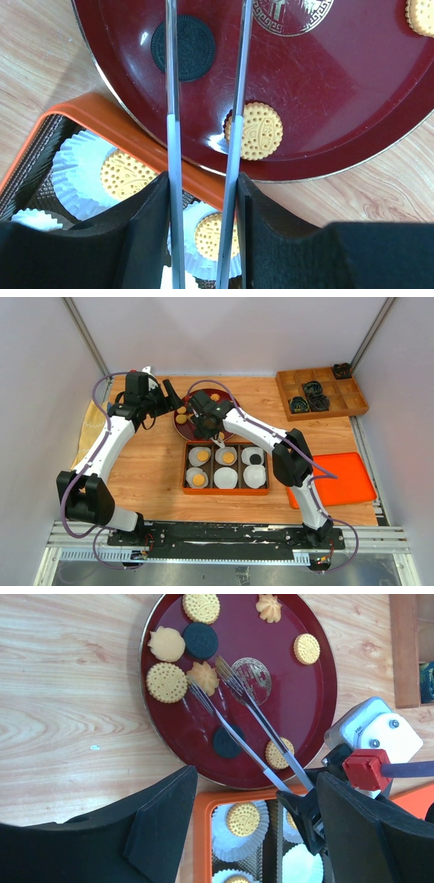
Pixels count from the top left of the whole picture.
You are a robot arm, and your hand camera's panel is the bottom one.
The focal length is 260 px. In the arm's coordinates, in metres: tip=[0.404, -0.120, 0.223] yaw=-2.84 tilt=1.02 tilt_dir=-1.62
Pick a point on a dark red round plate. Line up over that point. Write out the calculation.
Dark red round plate: pixel (298, 709)
Spot straight below the gripper: (180, 762)
Error right in the picture: about 0.187 m
Error up in the picture: about 0.085 m
Picture right, in the arm's axes = (cos(yaw), sin(yaw)) = (cos(-2.84), sin(-2.84)) = (-0.955, -0.297)
Picture up, in the arm's axes = (-sin(yaw), cos(yaw)) = (0.297, -0.955)
Move = error right * picture right + error up * picture up = 0.187 * (-0.955, -0.297) + 0.085 * (0.297, -0.955) = (-0.153, -0.137) m
Target = tip + move = (0.404, -0.120) + (-0.153, -0.137) = (0.251, -0.257) m
Length of the move = sqrt((-0.153)^2 + (-0.137)^2) = 0.205 m
Lined up before the move (within 0.02 m)? 0.205 >= 0.02, so no
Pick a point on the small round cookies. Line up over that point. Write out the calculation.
Small round cookies: pixel (167, 682)
Spot straight below the gripper: (180, 762)
Error right in the picture: about -0.019 m
Error up in the picture: about 0.096 m
Picture right, in the arm's axes = (cos(yaw), sin(yaw)) = (cos(-2.84), sin(-2.84)) = (-0.955, -0.297)
Picture up, in the arm's axes = (-sin(yaw), cos(yaw)) = (0.297, -0.955)
Move = error right * picture right + error up * picture up = -0.019 * (-0.955, -0.297) + 0.096 * (0.297, -0.955) = (0.047, -0.086) m
Target = tip + move = (0.404, -0.120) + (0.047, -0.086) = (0.451, -0.206) m
Length of the move = sqrt(0.047^2 + (-0.086)^2) = 0.098 m
Lined up before the move (within 0.02 m)? 0.098 >= 0.02, so no
